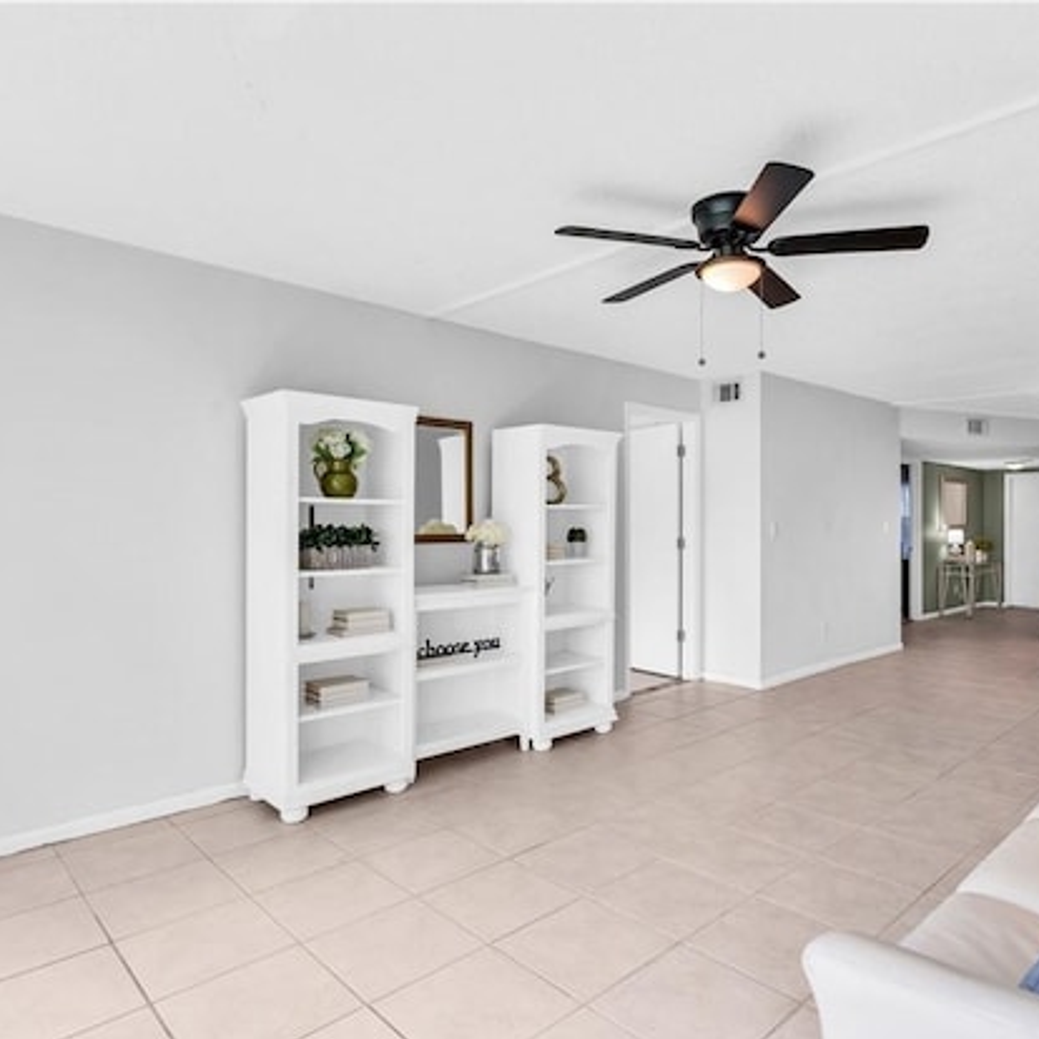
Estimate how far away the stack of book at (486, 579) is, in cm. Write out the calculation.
Edges: (464, 581), (515, 580)
Real size ≈ 28.3 cm
Size in the image = √((515 − 464)² + (581 − 580)²) = 51 px
Focal length ≈ 770 px
Depth = focal length × real size ÷ size in the image = 770 × 28.3 ÷ 51 = 427.3 cm
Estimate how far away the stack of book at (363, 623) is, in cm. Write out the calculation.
Edges: (329, 623), (392, 618)
Real size ≈ 29.3 cm
Size in the image = √((392 − 329)² + (623 − 618)²) = 63 px
Depth = focal length × real size ÷ size in the image = 770 × 29.3 ÷ 63 = 358.1 cm
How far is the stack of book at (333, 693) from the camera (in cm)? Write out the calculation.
Edges: (303, 695), (370, 685)
Real size ≈ 31.4 cm
Size in the image = √((370 − 303)² + (695 − 685)²) = 68 px
Depth = focal length × real size ÷ size in the image = 770 × 31.4 ÷ 68 = 355.6 cm
